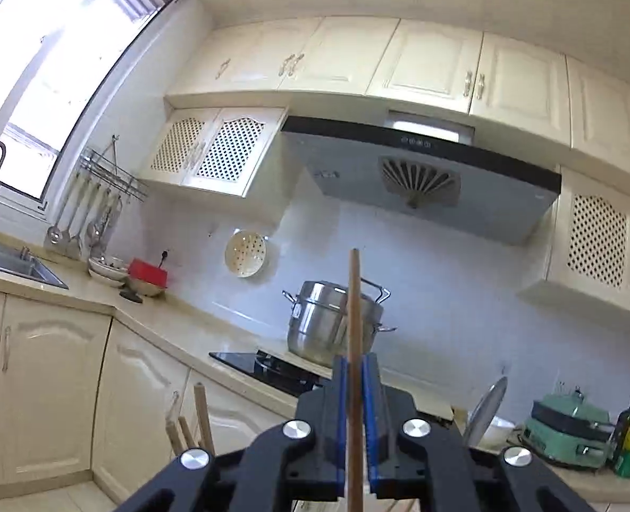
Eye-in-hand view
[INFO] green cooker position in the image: [569, 429]
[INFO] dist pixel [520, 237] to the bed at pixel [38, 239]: no bed in this image
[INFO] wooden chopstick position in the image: [355, 310]
